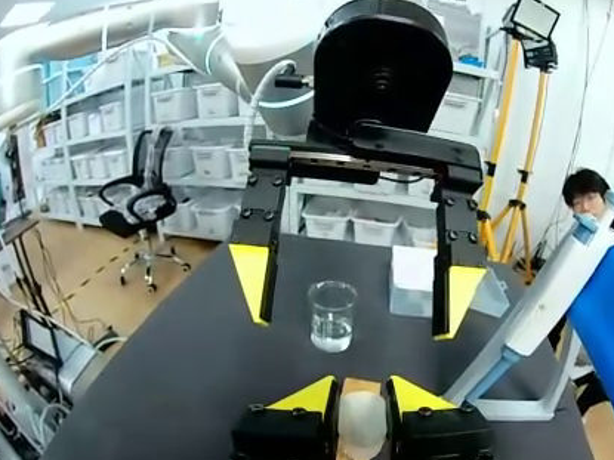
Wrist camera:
Q: Is the spot at pixel column 125, row 298 located more distant from the camera compared to the spot at pixel column 305, row 114?
A. No B. Yes
A: B
Q: Who's farther from the camera here, the white pipette at column 536, row 309 or the spot at pixel column 573, row 110?
A. the white pipette at column 536, row 309 B. the spot at pixel column 573, row 110
A: B
Q: Please estimate how far the white pipette at column 536, row 309 lies from the spot at pixel column 108, row 309.
A. 3.06 m B. 2.09 m C. 6.59 m D. 4.49 m
A: B
Q: What distance is there between the spot at pixel column 305, row 114 and the spot at pixel column 138, row 268?
A. 3.50 m B. 9.12 m C. 5.65 m D. 2.17 m
A: D
